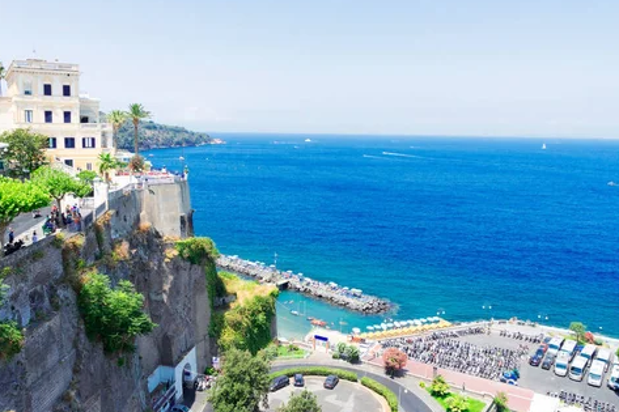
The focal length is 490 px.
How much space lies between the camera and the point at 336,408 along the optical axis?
143 ft

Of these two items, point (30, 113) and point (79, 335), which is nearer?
point (79, 335)

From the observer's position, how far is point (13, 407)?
22424mm

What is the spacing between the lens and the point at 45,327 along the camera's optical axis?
25.3m

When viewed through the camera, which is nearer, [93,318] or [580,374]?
[93,318]

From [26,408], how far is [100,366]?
6.49 meters

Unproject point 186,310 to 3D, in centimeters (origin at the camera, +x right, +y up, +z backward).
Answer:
(-1132, -963, -4517)

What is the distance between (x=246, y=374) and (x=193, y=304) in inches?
459

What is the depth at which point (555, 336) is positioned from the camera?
63.4m

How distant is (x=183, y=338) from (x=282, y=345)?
1437 centimetres

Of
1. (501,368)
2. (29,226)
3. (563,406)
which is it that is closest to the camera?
(29,226)

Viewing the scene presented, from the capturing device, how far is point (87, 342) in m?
28.8

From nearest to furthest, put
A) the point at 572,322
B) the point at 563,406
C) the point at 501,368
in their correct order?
the point at 563,406 < the point at 501,368 < the point at 572,322

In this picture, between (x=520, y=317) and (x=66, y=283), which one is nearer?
(x=66, y=283)

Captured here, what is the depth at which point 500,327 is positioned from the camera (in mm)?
67471

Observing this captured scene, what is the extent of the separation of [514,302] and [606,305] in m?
14.6

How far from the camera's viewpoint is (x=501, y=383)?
51397 mm

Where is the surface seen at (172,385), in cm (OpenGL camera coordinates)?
(-1169, -1524, -4181)

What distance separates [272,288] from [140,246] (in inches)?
722

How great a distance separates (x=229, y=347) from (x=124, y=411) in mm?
17298

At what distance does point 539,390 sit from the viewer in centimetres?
5116

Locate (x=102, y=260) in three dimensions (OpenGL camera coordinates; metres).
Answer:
(-14.15, -3.77, -33.53)

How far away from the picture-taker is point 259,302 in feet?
173
